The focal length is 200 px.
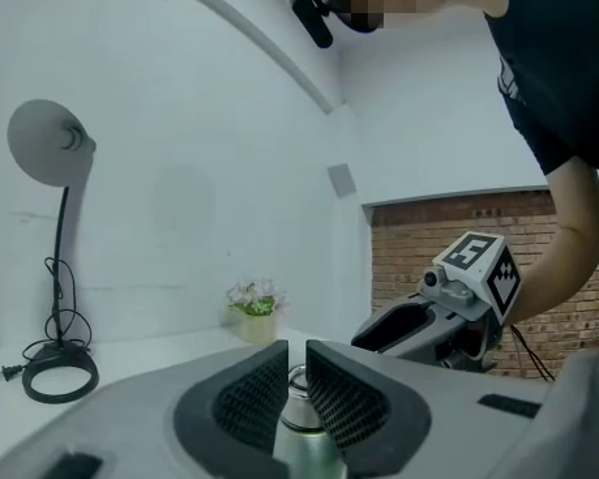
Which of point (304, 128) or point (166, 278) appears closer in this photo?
point (166, 278)

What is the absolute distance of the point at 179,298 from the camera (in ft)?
1.659

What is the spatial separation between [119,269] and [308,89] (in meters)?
1.276

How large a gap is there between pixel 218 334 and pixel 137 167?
0.529m

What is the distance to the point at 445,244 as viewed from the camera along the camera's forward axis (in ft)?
3.576

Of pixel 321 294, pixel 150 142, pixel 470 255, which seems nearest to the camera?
pixel 470 255

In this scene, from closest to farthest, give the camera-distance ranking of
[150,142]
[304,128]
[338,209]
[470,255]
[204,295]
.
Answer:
[470,255]
[150,142]
[204,295]
[304,128]
[338,209]

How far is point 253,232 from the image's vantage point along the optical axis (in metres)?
0.734

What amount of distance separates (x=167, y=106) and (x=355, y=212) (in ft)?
3.747

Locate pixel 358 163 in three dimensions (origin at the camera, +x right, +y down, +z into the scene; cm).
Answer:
(40.6, -52.7, 128.9)

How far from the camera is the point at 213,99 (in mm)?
573

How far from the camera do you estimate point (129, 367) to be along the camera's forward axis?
0.846 ft

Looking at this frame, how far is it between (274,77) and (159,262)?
95.4cm

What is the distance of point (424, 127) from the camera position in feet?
3.551

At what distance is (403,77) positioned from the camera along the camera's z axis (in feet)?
3.848

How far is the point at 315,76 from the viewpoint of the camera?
3.513 feet

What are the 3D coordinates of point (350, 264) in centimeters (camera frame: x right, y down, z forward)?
(33.3, 16.2, 125.3)

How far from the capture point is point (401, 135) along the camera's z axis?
117.4 cm

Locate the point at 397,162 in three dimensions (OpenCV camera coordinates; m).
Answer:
(0.646, -0.514, 1.182)

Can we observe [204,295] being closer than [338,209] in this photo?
Yes

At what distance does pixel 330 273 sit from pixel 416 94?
1.424m

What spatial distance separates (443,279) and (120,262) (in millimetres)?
635

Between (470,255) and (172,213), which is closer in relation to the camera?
(470,255)
